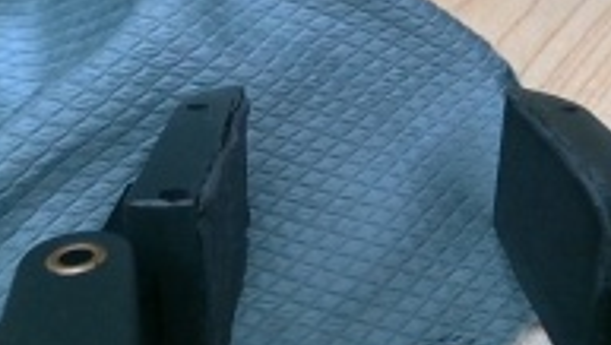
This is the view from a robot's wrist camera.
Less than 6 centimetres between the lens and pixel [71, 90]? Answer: no
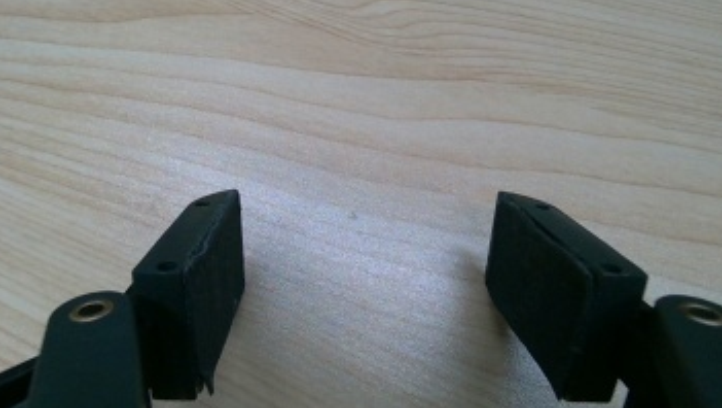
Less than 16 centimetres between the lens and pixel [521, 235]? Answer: yes
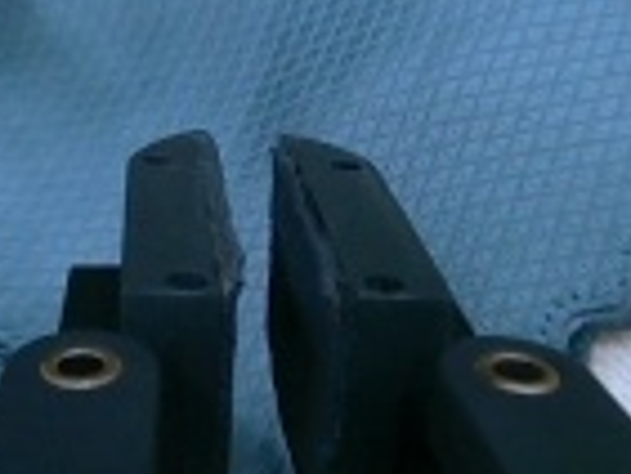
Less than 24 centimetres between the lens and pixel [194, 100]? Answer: yes
